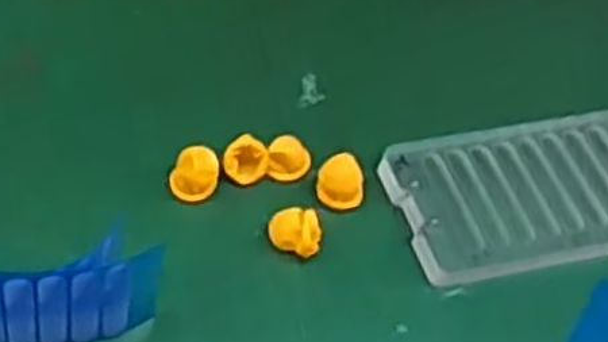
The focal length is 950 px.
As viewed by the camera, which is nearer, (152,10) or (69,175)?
(69,175)

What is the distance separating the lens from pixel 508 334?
0.408 m

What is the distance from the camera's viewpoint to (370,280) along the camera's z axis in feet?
1.352

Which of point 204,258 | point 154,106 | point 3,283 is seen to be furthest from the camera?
point 154,106

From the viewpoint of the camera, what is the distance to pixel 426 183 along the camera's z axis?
432 mm

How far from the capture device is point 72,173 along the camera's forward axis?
1.365 feet

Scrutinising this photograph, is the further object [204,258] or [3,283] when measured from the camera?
[204,258]

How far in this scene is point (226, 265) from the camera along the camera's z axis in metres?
0.397

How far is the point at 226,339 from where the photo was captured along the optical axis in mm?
375

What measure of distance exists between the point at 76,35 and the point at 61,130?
0.060 m

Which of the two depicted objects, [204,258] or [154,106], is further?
[154,106]

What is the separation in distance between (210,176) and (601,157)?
185 millimetres

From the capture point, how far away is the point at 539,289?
424 mm

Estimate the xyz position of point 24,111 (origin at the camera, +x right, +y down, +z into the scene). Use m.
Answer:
(-0.130, -0.028, 0.433)

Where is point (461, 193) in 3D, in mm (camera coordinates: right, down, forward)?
(67, 10, 433)

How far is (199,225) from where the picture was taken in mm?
407

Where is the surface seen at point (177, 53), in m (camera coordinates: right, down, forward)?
(-0.063, -0.058, 0.469)

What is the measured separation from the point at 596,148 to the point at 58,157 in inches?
9.79

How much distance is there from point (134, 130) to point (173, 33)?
67 millimetres

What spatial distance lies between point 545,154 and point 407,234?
8.0 centimetres

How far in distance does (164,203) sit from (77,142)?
5.3 cm

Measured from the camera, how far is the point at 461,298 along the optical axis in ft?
1.357

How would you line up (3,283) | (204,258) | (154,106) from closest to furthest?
1. (3,283)
2. (204,258)
3. (154,106)
